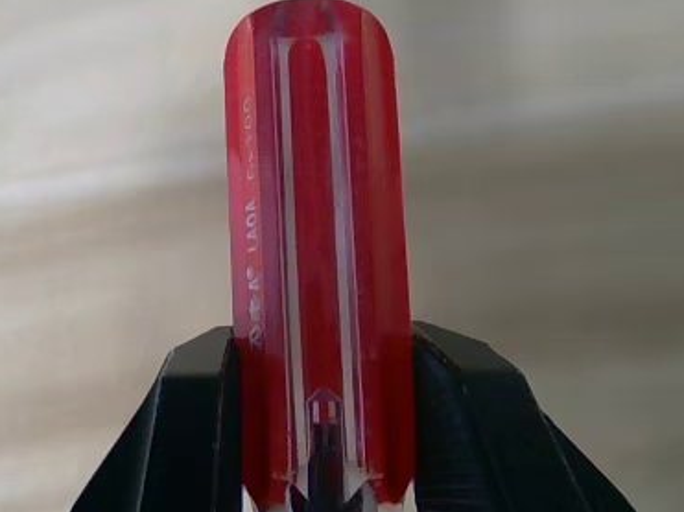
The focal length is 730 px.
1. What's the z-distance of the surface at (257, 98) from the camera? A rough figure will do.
Roughly 94 millimetres from the viewpoint.
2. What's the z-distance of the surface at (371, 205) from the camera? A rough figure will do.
Roughly 92 millimetres from the viewpoint.
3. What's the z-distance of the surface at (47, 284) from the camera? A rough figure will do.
Roughly 157 millimetres from the viewpoint.
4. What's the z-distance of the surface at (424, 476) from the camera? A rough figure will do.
Roughly 91 millimetres from the viewpoint.
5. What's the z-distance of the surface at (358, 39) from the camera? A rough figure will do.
Roughly 95 millimetres from the viewpoint.
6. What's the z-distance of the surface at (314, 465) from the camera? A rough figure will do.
Roughly 87 millimetres from the viewpoint.
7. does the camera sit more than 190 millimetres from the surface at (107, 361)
no
